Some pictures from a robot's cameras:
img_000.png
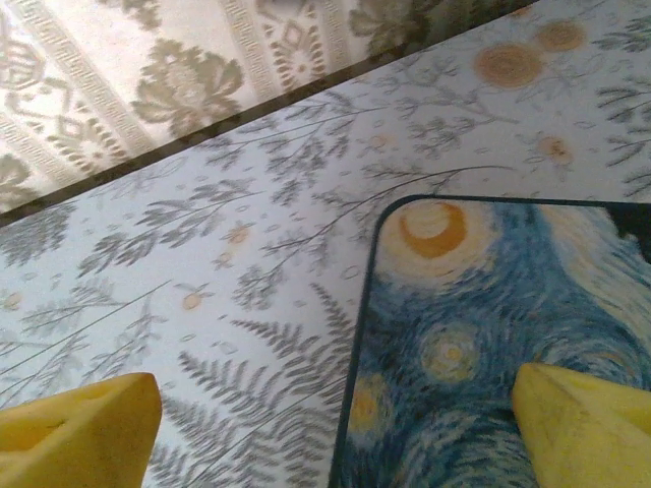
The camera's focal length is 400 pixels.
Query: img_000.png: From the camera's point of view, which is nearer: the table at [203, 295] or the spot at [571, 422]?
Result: The spot at [571, 422].
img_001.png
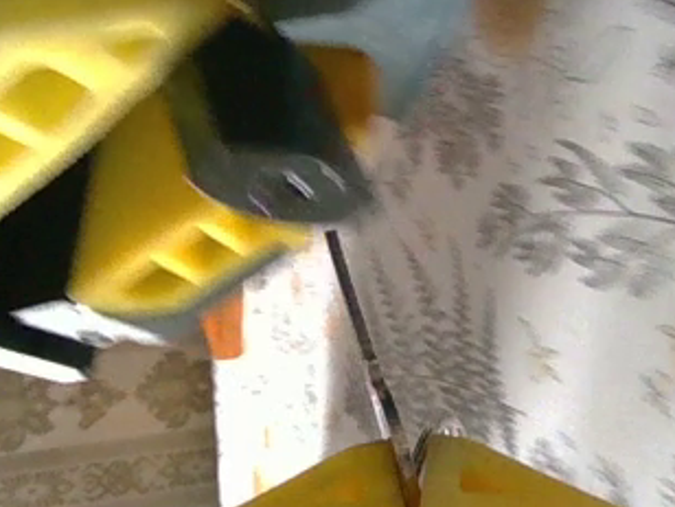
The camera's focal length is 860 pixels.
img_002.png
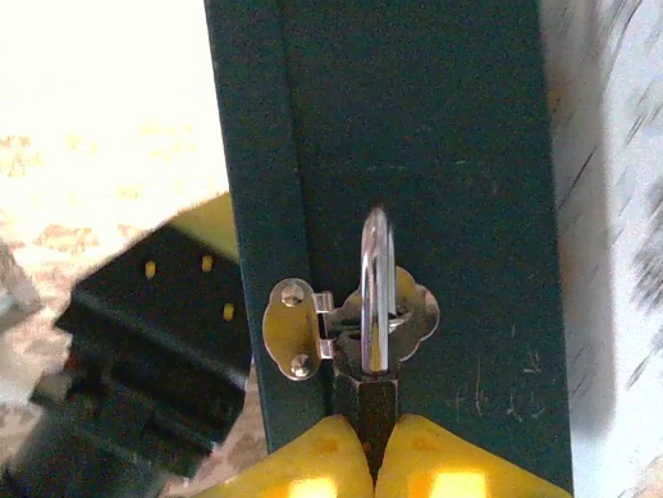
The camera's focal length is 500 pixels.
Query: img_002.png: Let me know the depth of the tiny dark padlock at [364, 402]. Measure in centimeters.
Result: 8.8 centimeters.
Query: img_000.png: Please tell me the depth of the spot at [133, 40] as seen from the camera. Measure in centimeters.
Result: Roughly 20.3 centimeters.
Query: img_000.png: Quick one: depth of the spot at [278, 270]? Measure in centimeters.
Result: Close to 20.5 centimeters.
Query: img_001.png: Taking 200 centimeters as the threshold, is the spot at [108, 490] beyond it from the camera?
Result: No
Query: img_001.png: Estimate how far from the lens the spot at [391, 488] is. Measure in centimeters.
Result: The spot at [391, 488] sits about 8.2 centimeters away.
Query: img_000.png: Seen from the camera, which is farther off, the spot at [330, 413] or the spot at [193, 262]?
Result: The spot at [193, 262], it's more distant.
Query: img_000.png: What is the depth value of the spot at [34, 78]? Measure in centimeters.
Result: Maybe 20.0 centimeters.
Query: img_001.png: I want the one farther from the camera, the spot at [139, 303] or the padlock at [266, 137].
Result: The spot at [139, 303], I'd say.
